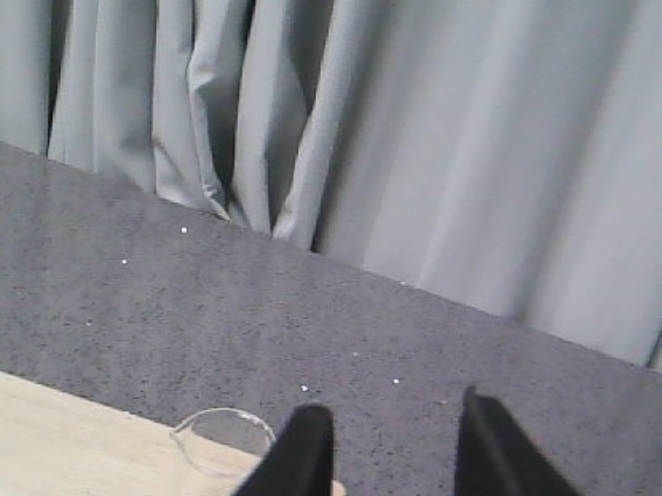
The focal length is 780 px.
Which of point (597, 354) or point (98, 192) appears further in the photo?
point (98, 192)

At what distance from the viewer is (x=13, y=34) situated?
78.4 cm

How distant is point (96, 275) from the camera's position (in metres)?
0.654

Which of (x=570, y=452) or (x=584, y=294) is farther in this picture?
(x=584, y=294)

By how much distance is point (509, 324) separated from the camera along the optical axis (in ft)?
2.412

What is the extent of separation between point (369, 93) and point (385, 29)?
60 millimetres

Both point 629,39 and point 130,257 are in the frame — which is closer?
point 629,39

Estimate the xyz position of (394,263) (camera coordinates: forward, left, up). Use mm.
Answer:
(776, -64, -16)

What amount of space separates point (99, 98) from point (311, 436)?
0.723m

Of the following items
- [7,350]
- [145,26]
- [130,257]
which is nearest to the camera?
[7,350]

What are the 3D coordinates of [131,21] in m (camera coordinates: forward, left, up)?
(0.739, 0.181, 0.207)

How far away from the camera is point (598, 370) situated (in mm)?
693

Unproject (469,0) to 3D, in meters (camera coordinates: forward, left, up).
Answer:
(0.662, -0.119, 0.212)

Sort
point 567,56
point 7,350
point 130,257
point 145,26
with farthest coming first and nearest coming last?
point 145,26, point 130,257, point 567,56, point 7,350

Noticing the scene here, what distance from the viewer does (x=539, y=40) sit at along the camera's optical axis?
639 millimetres

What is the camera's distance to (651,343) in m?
0.713

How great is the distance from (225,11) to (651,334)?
482 mm

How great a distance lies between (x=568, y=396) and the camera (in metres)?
0.646

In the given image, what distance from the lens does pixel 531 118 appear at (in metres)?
0.669

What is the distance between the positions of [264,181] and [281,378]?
23.8 cm

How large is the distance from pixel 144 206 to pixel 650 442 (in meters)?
0.506

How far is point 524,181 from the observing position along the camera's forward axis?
0.691 metres

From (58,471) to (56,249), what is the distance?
278 mm
